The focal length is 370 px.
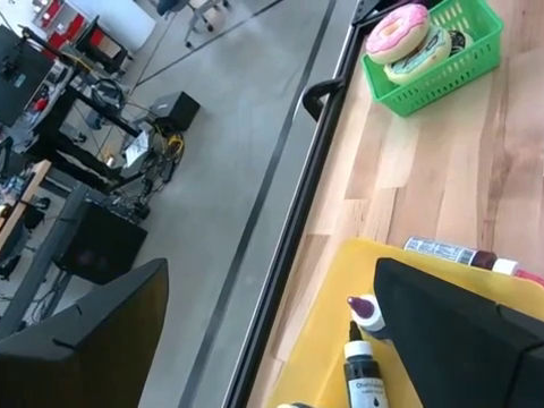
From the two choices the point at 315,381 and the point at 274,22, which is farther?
the point at 274,22

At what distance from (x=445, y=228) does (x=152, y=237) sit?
8.161 ft

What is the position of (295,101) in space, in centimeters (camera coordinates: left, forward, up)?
(-13.8, 229.9, 63.4)

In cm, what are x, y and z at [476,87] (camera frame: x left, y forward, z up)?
(-25.0, 47.3, 14.3)

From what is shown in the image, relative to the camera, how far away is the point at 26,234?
393.7 cm

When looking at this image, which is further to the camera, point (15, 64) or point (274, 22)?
point (274, 22)

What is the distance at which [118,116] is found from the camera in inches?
127.60

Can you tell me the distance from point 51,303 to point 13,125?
4.392 ft

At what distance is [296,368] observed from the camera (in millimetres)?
375

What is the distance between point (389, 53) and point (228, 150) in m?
2.12

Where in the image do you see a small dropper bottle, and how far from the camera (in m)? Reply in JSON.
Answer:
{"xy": [364, 363], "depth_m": 0.359}

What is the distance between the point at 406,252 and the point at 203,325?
1.66m

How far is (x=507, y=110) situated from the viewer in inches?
17.07

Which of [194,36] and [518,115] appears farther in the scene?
[194,36]

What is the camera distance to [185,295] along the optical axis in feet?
6.77

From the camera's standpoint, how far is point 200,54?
152.69 inches

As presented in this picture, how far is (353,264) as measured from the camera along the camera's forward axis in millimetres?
406

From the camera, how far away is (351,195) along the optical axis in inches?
20.38
